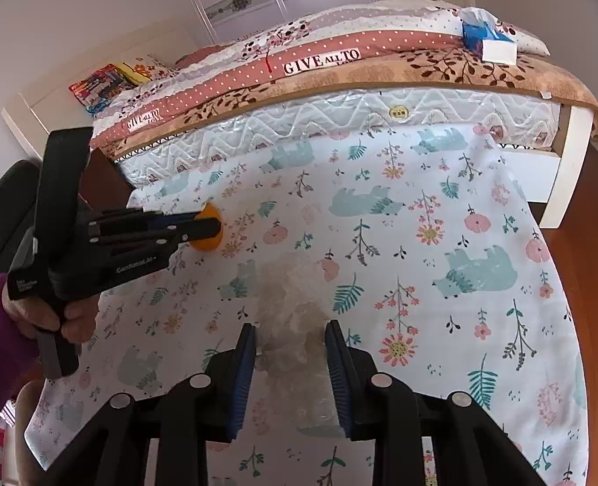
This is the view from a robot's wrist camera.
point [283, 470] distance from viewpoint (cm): 11
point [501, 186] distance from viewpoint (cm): 19
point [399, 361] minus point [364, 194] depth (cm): -10
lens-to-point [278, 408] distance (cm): 14
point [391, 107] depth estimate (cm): 55
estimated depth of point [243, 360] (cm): 9
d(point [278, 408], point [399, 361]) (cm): 8
